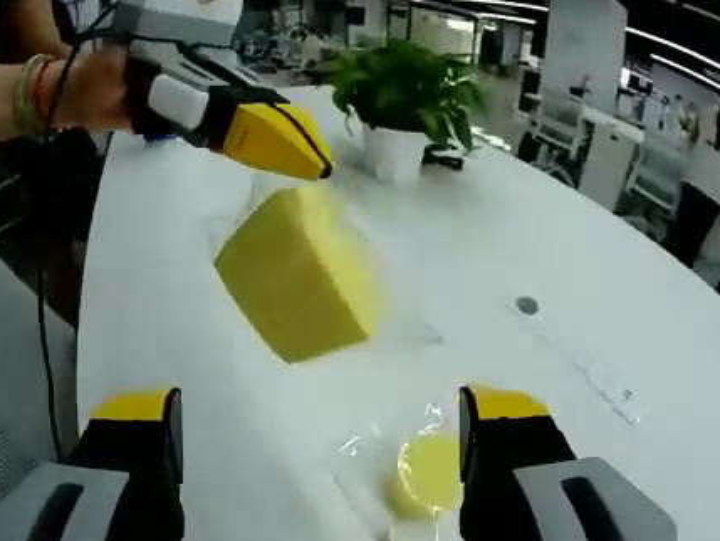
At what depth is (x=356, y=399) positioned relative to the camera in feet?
1.185

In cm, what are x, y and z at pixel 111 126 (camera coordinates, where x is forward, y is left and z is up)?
(19.2, 17.6, 10.0)

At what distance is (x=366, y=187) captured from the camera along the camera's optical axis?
0.767 m

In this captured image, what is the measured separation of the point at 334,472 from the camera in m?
0.293

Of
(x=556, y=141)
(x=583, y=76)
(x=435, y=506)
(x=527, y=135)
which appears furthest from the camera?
(x=583, y=76)

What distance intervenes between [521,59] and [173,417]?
5.868 m

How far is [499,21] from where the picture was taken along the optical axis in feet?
13.946

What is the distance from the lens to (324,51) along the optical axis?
4668 millimetres

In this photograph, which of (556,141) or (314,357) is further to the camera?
(556,141)

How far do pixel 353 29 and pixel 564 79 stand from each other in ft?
11.979

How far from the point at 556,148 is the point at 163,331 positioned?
334.6cm

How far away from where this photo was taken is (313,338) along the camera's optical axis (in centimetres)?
19.0

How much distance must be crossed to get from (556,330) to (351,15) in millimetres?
6419

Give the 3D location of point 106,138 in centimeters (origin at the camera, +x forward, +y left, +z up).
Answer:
(93.3, 86.8, 44.2)

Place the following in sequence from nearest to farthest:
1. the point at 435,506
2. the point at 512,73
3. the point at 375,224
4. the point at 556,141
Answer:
the point at 435,506
the point at 375,224
the point at 556,141
the point at 512,73

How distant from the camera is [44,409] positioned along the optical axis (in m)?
0.255

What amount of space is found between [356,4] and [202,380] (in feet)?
21.533

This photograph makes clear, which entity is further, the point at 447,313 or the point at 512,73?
the point at 512,73

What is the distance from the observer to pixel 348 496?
0.904 ft

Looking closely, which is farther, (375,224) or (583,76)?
(583,76)

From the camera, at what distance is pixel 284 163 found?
0.155m

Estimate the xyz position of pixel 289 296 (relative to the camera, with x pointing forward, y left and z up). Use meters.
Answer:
(0.187, 0.037, -0.014)

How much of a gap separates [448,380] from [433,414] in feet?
0.164
